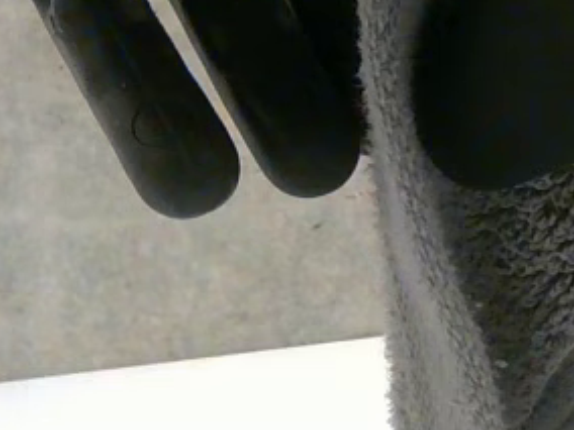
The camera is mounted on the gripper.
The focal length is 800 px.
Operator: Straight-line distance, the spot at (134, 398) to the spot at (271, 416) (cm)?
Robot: Around 12.0 cm, point to point.
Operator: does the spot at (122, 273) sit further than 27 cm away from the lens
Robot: yes
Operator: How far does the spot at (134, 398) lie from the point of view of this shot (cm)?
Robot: 60.3 cm, roughly.
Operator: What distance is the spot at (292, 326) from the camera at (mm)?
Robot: 678 mm.
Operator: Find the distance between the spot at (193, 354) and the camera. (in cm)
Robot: I'd estimate 67.7 cm.
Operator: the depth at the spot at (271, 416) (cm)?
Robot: 53.7 cm, roughly.
